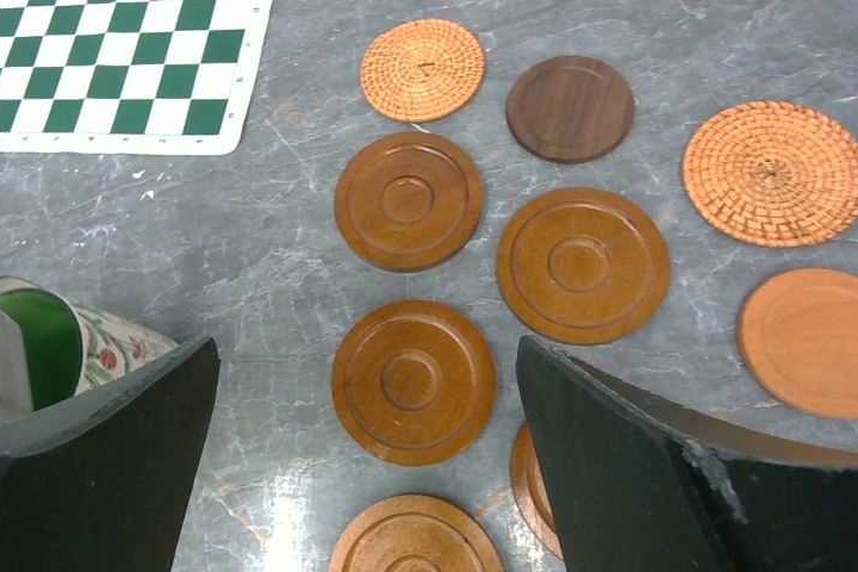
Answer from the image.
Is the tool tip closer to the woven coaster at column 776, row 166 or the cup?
The cup is the closer one.
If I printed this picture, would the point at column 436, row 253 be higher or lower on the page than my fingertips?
In the picture, the point at column 436, row 253 appears higher than the fingertips.
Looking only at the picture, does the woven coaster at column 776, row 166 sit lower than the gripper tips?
No.
